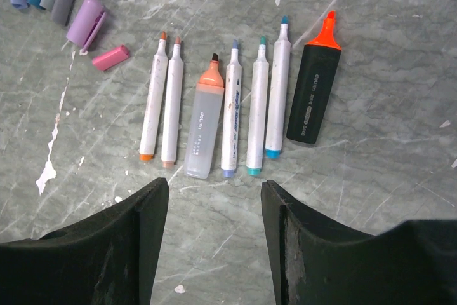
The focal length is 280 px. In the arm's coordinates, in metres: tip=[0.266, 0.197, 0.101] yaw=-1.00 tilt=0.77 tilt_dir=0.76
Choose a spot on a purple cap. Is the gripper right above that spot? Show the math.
Purple cap: at (90, 18)
Going straight down, the gripper lands at: (237, 160)
Offset right in the image ≈ -0.122 m
Offset up in the image ≈ 0.119 m
Image right, in the arm's axes = (cos(yaw), sin(yaw)) = (cos(-1.00), sin(-1.00)) = (0.540, -0.841)
Image up, in the arm's axes = (-sin(yaw), cos(yaw)) = (0.841, 0.540)
Move = offset right × image right + offset up × image up = -0.122 × (0.540, -0.841) + 0.119 × (0.841, 0.540) = (0.034, 0.167) m
Goal = tip + move = (0.266, 0.197) + (0.034, 0.167) = (0.300, 0.364) m
Length of the move = √(0.034² + 0.167²) = 0.170 m
Lined up (within 0.02 m)? 0.170 ≥ 0.02, so no
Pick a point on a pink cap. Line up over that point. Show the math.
Pink cap: at (116, 55)
Going straight down, the gripper lands at: (237, 160)
Offset right in the image ≈ -0.106 m
Offset up in the image ≈ 0.091 m
Image right, in the arm's axes = (cos(yaw), sin(yaw)) = (cos(-1.00), sin(-1.00)) = (0.540, -0.841)
Image up, in the arm's axes = (-sin(yaw), cos(yaw)) = (0.841, 0.540)
Move = offset right × image right + offset up × image up = -0.106 × (0.540, -0.841) + 0.091 × (0.841, 0.540) = (0.019, 0.138) m
Goal = tip + move = (0.266, 0.197) + (0.019, 0.138) = (0.285, 0.335) m
Length of the move = √(0.019² + 0.138²) = 0.139 m
Lined up before moving (within 0.02 m)? 0.139 ≥ 0.02, so no
